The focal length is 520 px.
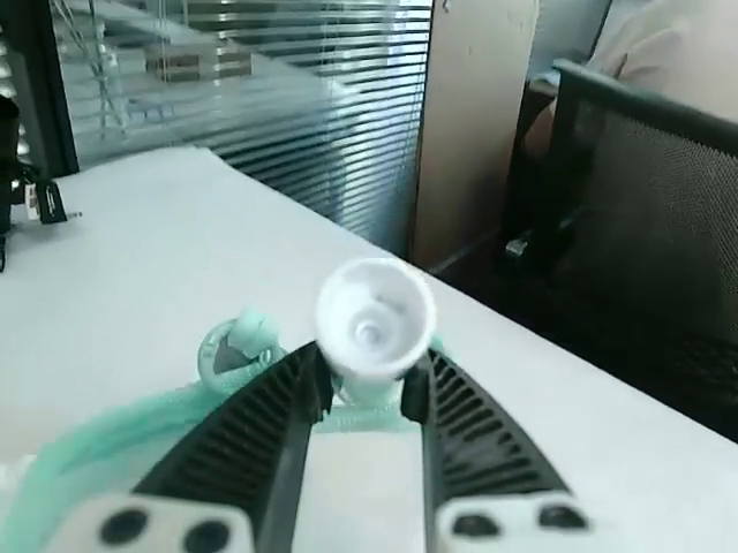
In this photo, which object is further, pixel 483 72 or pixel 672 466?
pixel 483 72

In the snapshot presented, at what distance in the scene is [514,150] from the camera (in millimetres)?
1439

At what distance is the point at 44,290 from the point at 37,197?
0.272 feet

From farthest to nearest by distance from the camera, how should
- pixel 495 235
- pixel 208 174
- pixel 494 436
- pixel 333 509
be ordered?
pixel 495 235, pixel 208 174, pixel 333 509, pixel 494 436

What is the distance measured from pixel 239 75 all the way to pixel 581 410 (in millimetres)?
673

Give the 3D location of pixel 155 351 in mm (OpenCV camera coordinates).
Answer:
(-182, 61, 422)

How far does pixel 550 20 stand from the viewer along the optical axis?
1.414 m

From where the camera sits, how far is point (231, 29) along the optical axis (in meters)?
0.752

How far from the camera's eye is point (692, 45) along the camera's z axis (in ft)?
2.179

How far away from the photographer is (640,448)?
410mm

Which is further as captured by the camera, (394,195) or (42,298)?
(394,195)

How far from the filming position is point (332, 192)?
106.0 cm

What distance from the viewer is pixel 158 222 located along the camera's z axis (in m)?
0.569

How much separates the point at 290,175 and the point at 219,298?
1.700 ft

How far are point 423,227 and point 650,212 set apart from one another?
62.3 centimetres

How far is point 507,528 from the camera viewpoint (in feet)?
0.247

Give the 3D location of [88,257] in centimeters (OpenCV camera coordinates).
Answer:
(-28.3, -1.9, 50.6)

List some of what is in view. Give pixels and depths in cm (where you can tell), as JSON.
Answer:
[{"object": "glue stick", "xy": [374, 312], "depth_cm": 12.8}, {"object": "pouch", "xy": [236, 346]}]
